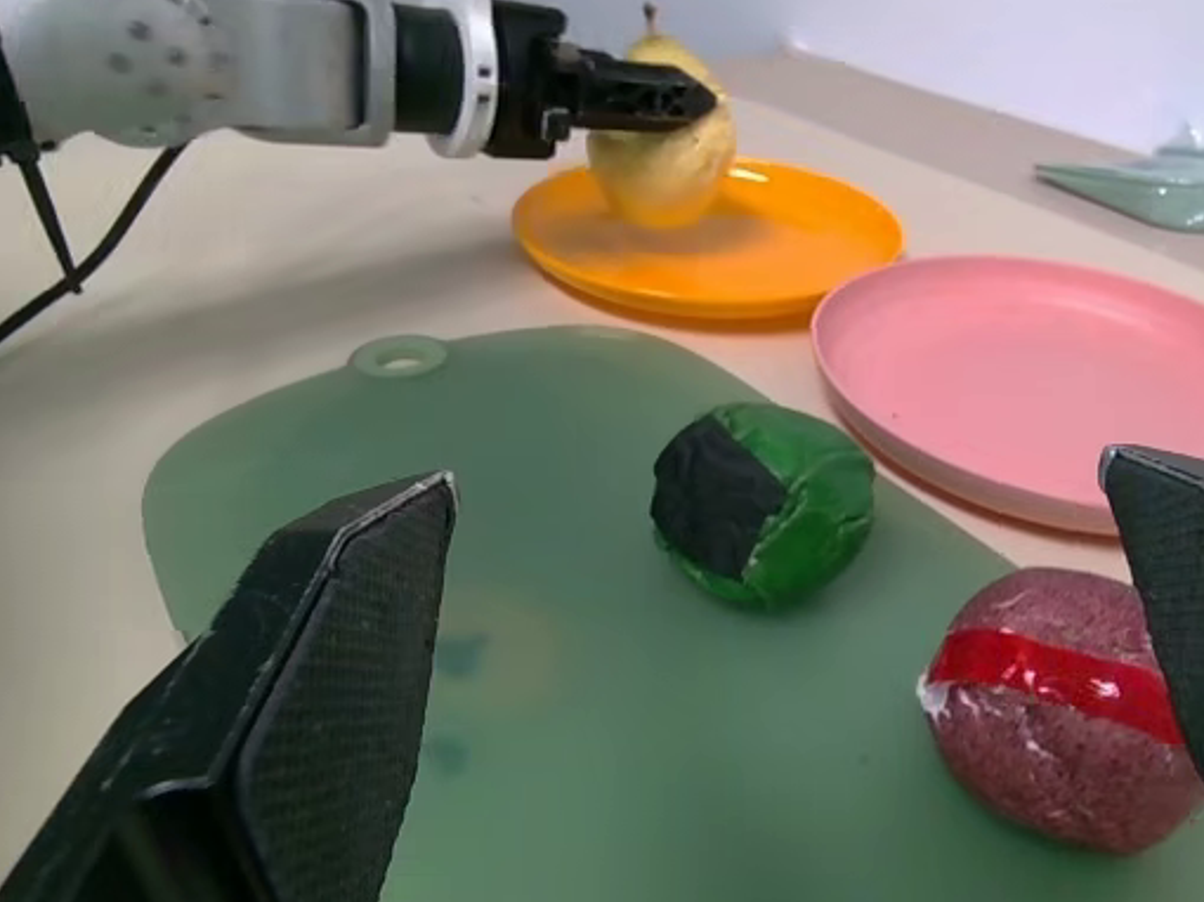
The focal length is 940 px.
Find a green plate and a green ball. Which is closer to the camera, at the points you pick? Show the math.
Green plate: at (685, 801), depth: about 21.1 cm
Green ball: at (763, 487), depth: about 23.5 cm
Comparison: 21.1 < 23.5
Closer to the camera: green plate
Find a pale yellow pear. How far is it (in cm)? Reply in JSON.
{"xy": [659, 180], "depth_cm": 42.9}
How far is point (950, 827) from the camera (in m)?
0.208
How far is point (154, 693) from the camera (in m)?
0.061
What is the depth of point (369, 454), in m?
0.318
